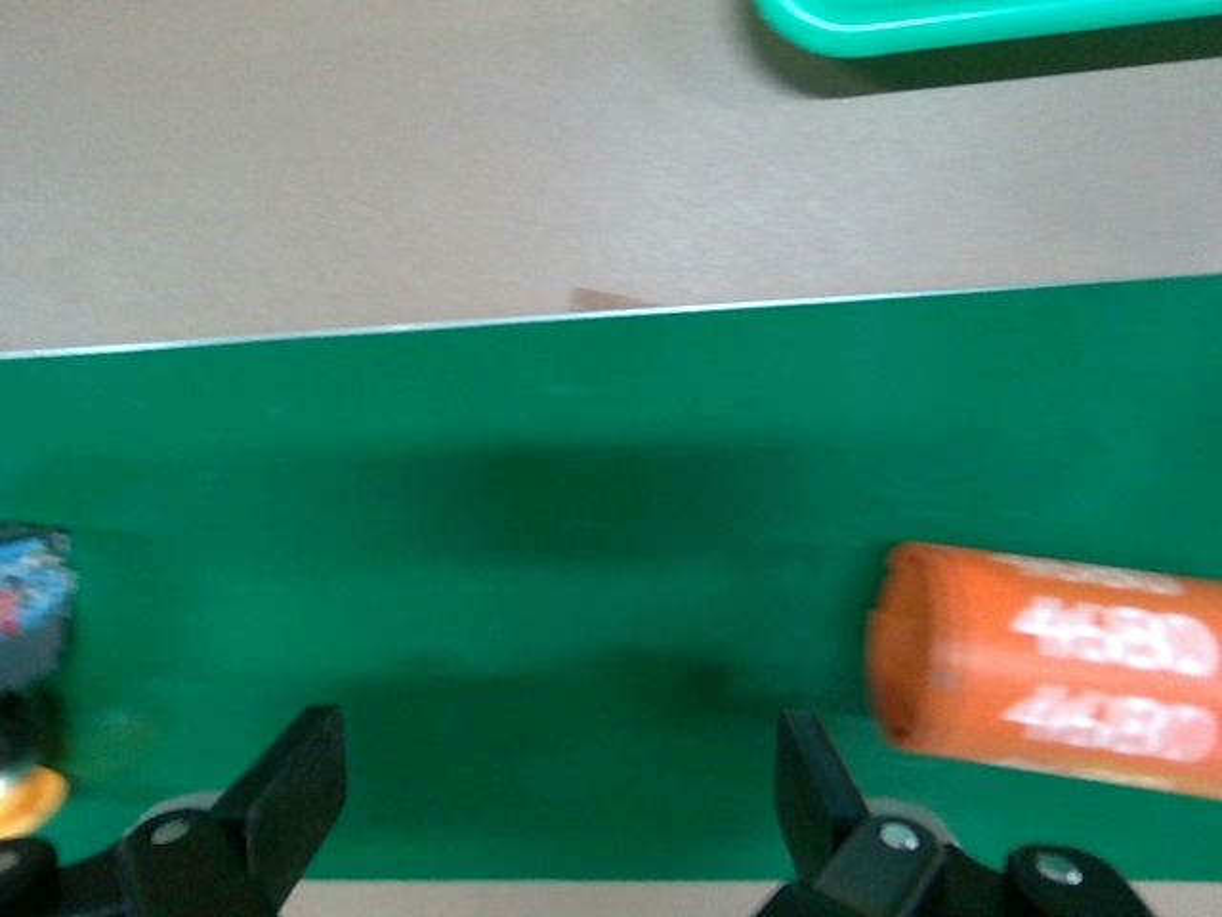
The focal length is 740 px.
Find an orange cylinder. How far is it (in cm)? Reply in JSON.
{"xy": [1053, 669], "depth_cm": 14.3}
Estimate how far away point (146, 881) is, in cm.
9.5
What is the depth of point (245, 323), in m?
0.255
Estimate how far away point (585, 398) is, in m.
0.177
